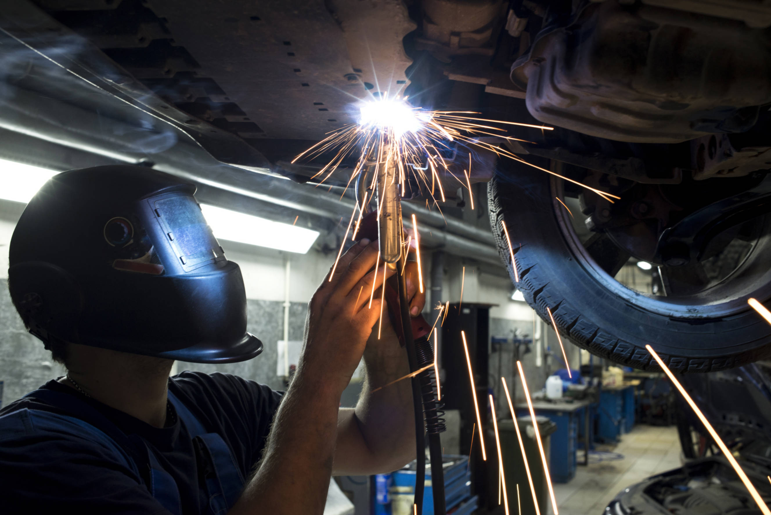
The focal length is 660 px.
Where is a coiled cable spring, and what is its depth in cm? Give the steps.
Location: (429, 388)
Edge pixels: (422, 337), (436, 434)
Span in the image = √((436 - 422)² + (434 - 337)²) = 98 px
Actual span ≈ 11.5 cm
Depth = focal length × actual span / span in the image = 660 × 11.5 / 98 = 77.4 cm
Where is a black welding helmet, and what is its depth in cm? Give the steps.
Location: (126, 269)
Edge pixels: (20, 218), (261, 343)
Span in the image = √((261 - 20)² + (343 - 218)²) = 271 px
Actual span ≈ 32.6 cm
Depth = focal length × actual span / span in the image = 660 × 32.6 / 271 = 79.4 cm
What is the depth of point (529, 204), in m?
0.959
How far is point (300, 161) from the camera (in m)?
0.934
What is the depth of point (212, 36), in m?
0.681
